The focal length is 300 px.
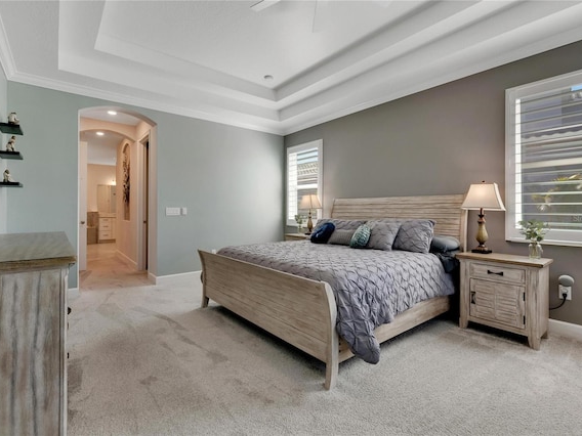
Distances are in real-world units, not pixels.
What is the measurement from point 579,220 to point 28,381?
12.6ft

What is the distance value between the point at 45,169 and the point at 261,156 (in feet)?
10.6

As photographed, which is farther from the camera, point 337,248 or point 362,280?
point 337,248

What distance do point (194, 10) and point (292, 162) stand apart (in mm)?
3314

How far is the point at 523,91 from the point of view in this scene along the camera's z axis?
2.98 metres

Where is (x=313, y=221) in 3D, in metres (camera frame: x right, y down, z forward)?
(0.39, 0.07, 5.41)

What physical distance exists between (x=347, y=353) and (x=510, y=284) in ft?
5.31

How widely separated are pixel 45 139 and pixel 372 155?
4212 millimetres

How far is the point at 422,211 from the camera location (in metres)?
3.71

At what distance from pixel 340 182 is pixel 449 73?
2.00 m

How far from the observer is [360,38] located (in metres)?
3.26

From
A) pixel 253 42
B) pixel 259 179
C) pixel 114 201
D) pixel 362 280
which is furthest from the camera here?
pixel 114 201

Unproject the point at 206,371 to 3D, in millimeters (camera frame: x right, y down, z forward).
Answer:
(-580, 1048, 2057)

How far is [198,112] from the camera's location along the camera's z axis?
4734 millimetres

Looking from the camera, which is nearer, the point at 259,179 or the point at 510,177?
the point at 510,177

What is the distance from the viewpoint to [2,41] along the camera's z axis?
266 centimetres

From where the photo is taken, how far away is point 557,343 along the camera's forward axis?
2602 millimetres

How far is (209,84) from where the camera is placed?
4.11 meters

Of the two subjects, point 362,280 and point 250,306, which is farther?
point 250,306

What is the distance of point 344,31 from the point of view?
3.11 m

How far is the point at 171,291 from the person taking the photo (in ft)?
13.3

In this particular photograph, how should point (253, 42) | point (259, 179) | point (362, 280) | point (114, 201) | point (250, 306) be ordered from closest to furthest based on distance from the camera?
point (362, 280) < point (250, 306) < point (253, 42) < point (259, 179) < point (114, 201)

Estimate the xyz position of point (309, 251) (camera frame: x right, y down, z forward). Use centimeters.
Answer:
(19, 34, 312)
